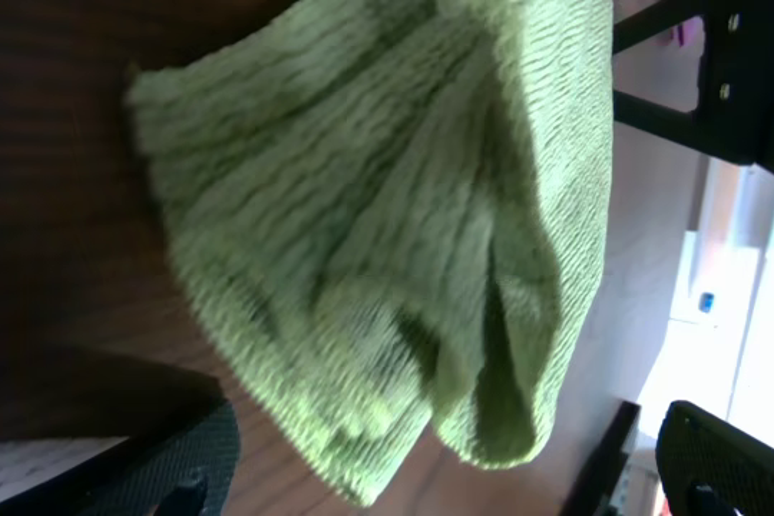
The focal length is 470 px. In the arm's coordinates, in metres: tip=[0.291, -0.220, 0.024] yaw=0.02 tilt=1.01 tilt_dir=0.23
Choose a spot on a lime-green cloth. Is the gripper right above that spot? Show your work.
Lime-green cloth: at (376, 145)
Where the gripper would land: (363, 393)
Gap right in the image ≈ 0.009 m
Gap up in the image ≈ 0.054 m
Image right, in the arm's axes = (cos(yaw), sin(yaw)) = (cos(0.02), sin(0.02)) = (1.000, 0.020)
Image up, in the arm's axes = (-sin(yaw), cos(yaw)) = (-0.020, 1.000)
Move = gap right · image right + gap up · image up = 0.009 · (1.000, 0.020) + 0.054 · (-0.020, 1.000) = (0.008, 0.054) m
Goal = tip + move = (0.291, -0.220) + (0.008, 0.054) = (0.299, -0.166) m
Length of the move = √(0.008² + 0.054²) = 0.055 m
Lined up (within 0.02 m)? 0.055 ≥ 0.02, so no
